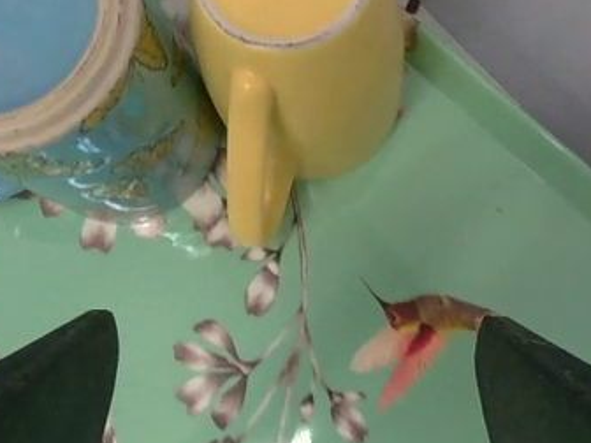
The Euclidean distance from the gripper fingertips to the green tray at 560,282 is 18 cm.
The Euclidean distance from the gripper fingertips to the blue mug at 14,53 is 12 cm.
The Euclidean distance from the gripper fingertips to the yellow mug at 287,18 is 10 cm.
